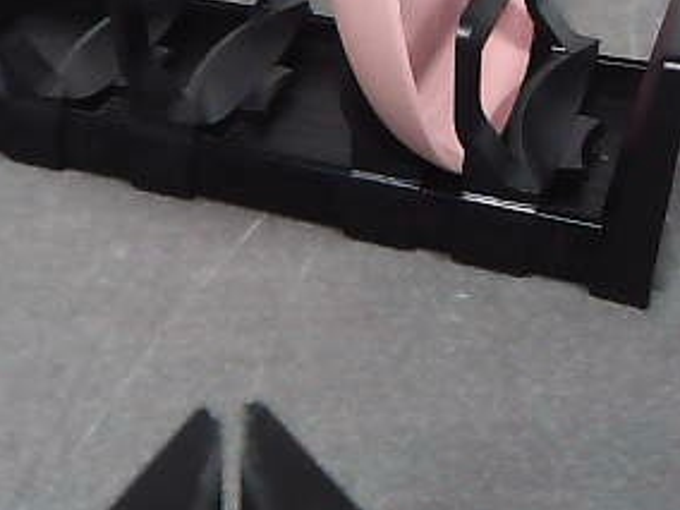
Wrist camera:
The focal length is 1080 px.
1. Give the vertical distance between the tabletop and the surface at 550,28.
roughly 3.4 centimetres
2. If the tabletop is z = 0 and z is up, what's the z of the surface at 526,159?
roughly 2.5 centimetres
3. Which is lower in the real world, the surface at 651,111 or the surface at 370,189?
the surface at 370,189
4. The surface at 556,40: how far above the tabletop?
roughly 3.0 centimetres
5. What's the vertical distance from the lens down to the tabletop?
roughly 21.1 centimetres
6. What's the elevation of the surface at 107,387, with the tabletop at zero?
roughly 0.0 centimetres
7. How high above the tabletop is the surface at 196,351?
roughly 0.0 centimetres
